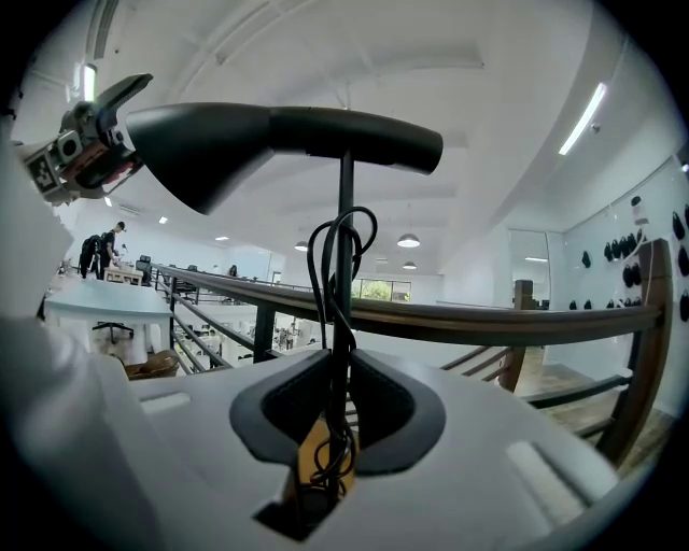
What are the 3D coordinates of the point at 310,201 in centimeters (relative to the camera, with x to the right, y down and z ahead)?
(-101.2, -250.6, 535.1)

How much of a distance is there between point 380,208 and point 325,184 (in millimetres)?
1887

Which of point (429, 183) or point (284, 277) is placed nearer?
point (429, 183)

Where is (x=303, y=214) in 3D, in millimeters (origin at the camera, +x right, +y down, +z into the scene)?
(-1428, -2307, 6067)

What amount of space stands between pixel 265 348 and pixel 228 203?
6973 millimetres

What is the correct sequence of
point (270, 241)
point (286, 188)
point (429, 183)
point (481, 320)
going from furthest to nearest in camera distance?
point (270, 241) > point (286, 188) > point (429, 183) > point (481, 320)

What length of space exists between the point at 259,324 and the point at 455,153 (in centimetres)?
445.2

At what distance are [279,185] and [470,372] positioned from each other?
6.254 metres

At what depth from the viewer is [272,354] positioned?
598 mm

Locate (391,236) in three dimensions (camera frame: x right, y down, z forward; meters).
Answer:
(2.059, -1.508, 6.268)

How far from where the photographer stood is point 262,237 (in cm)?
663.4

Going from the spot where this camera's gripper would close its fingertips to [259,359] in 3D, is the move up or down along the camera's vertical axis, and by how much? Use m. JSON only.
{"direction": "down", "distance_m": 0.318}

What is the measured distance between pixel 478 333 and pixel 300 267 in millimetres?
7262

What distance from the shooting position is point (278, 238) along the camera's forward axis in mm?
6797

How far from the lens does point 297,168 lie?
3.981m

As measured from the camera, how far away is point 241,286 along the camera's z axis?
0.676m

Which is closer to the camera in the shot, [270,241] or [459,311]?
[459,311]

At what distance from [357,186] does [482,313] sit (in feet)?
15.776

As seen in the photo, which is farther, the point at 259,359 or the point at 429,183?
the point at 429,183

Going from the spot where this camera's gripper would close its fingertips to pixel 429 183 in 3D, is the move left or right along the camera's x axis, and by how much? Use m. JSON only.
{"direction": "right", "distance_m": 2.343}

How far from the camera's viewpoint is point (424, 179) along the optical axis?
139.81 inches

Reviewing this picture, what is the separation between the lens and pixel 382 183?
405.9 cm

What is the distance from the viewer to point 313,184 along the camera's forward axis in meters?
4.583

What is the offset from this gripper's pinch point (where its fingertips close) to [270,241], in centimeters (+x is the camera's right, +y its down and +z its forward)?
(-301.3, -146.9, 666.8)

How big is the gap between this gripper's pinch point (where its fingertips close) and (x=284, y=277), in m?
7.736

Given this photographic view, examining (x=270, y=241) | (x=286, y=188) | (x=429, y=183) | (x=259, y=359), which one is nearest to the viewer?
(x=259, y=359)

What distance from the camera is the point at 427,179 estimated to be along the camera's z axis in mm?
3522
